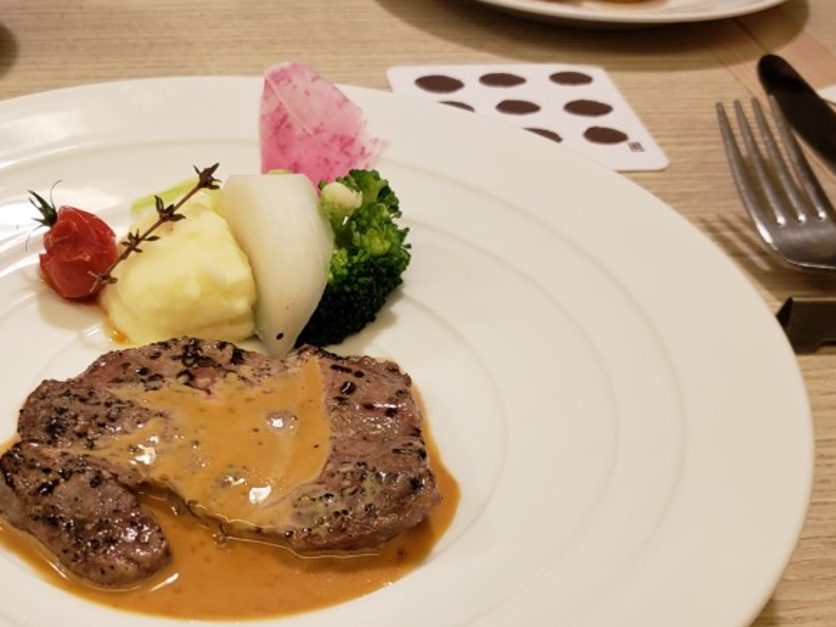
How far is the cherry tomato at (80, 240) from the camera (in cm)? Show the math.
Edges: (73, 206), (73, 302)
Real span ≈ 2.6 cm
Span in pixels = 302 - 206 = 96 px
Focal length ≈ 1100 px
Depth = focal length * real span / span in pixels = 1100 * 2.6 / 96 = 29.8 cm
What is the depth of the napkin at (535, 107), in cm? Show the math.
Edges: (388, 68), (666, 167)
Real span ≈ 11.3 cm
Span in pixels = sqrt((666 - 388)^2 + (167 - 68)^2) = 295 px
Depth = focal length * real span / span in pixels = 1100 * 11.3 / 295 = 42.1 cm
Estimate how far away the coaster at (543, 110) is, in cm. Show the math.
Edges: (390, 68), (667, 166)
Real span ≈ 11.2 cm
Span in pixels = sqrt((667 - 390)^2 + (166 - 68)^2) = 294 px
Depth = focal length * real span / span in pixels = 1100 * 11.2 / 294 = 41.9 cm
